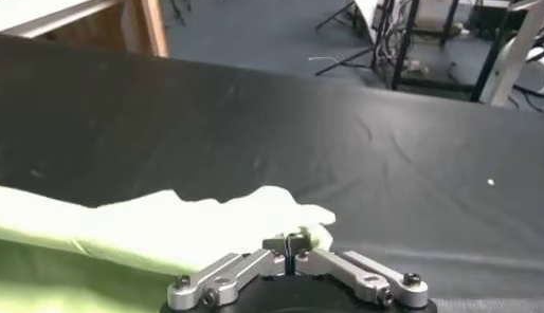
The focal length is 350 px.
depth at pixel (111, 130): 41.0cm
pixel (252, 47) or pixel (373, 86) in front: pixel (373, 86)
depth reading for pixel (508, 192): 34.4cm
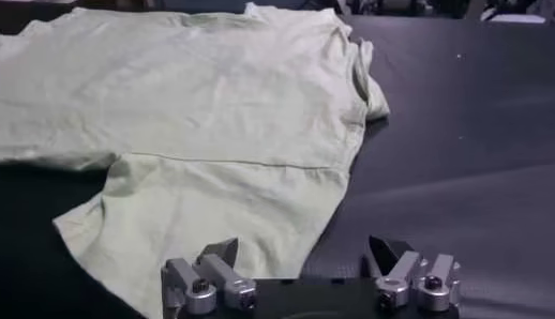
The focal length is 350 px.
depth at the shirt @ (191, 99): 39.9cm
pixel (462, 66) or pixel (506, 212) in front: pixel (506, 212)
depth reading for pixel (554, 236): 24.4cm
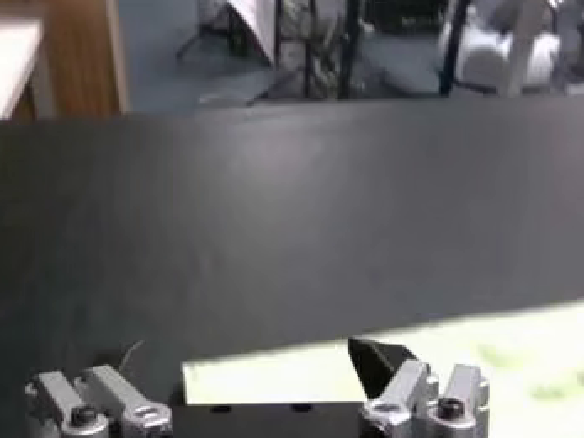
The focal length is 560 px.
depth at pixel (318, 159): 51.8cm
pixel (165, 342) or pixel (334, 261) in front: pixel (165, 342)
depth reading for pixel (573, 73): 319.2cm
